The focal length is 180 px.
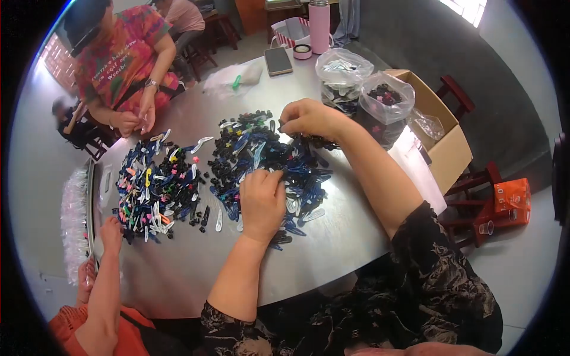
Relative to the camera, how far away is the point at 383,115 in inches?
10.41

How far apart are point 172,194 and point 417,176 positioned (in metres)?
0.588

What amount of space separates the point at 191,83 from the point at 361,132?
2125mm

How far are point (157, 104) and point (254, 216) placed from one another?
58.7 cm

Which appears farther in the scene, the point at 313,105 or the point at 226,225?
the point at 226,225

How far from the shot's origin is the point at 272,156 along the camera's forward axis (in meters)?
0.389

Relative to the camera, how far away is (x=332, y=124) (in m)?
0.281

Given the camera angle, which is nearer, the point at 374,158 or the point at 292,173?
the point at 374,158

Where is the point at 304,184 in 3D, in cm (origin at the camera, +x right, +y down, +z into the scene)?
(3.0, 0.9, 36.4)

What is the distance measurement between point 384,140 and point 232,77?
0.468 metres

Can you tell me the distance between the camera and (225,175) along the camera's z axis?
0.393 metres

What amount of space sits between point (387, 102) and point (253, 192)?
11.48 inches

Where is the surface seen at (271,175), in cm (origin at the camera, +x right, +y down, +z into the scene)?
(-3.2, -0.9, 33.0)

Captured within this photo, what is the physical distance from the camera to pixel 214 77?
498mm

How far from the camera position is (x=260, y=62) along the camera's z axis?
51.9 cm

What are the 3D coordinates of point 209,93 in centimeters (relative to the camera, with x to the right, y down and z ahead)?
(-25.5, -27.6, 49.4)

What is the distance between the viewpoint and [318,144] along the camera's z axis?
38.9cm

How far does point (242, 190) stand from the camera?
12.96 inches

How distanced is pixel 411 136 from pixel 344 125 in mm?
257

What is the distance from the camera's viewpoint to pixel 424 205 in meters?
0.258
